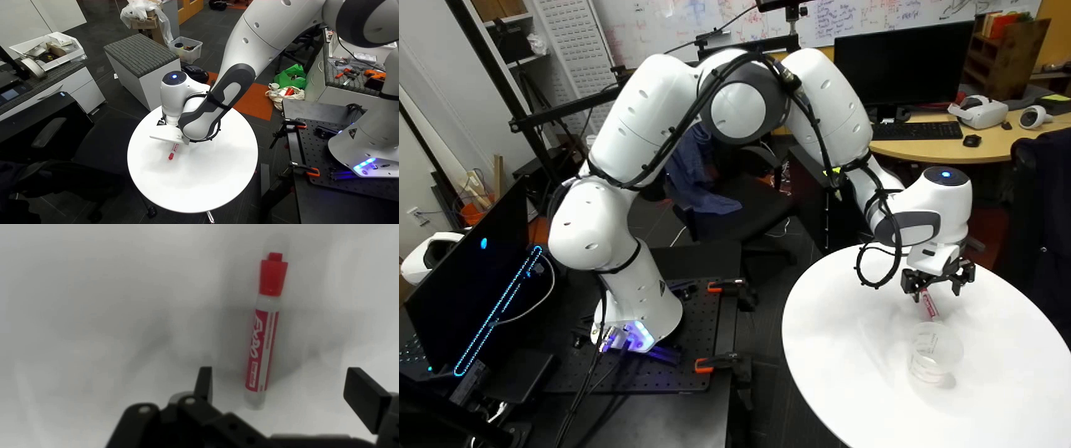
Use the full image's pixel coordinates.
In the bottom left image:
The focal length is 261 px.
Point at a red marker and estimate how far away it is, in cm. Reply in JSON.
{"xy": [263, 336], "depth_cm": 17.6}
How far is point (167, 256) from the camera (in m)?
0.17
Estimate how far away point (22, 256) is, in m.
0.15
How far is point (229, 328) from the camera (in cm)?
19.2
